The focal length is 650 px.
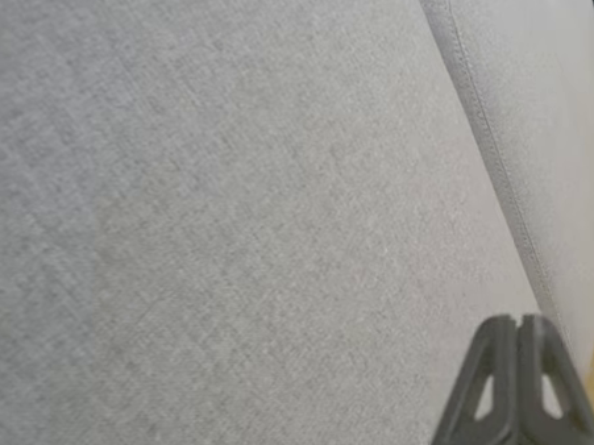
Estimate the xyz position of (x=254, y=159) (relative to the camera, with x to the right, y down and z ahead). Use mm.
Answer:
(-12, -20, 225)

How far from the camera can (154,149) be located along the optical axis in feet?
0.640

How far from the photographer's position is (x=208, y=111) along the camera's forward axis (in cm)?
21.4

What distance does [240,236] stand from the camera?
0.212 metres

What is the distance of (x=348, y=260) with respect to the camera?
253 mm

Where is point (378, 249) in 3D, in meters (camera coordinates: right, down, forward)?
(0.033, 0.011, 0.274)

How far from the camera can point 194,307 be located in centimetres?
19.3

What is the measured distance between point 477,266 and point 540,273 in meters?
0.356

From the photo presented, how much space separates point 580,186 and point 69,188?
74.3 centimetres

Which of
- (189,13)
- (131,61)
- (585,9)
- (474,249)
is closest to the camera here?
(131,61)

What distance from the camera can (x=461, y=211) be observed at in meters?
0.366

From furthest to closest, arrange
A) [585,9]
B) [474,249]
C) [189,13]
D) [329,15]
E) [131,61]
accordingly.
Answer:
[585,9] → [474,249] → [329,15] → [189,13] → [131,61]

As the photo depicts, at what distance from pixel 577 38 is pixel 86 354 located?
1052 mm

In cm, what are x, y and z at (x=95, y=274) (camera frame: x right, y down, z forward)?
(-4.5, 1.3, 17.3)

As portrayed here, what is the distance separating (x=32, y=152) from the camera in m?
0.169

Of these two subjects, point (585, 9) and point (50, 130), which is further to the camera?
point (585, 9)

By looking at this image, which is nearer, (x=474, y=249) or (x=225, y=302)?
(x=225, y=302)

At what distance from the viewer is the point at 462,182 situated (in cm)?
38.1

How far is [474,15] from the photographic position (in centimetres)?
61.6

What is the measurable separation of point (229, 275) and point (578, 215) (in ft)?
2.163

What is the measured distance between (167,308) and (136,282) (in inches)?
0.43

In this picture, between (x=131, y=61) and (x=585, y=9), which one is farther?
(x=585, y=9)

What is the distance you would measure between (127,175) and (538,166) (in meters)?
0.567
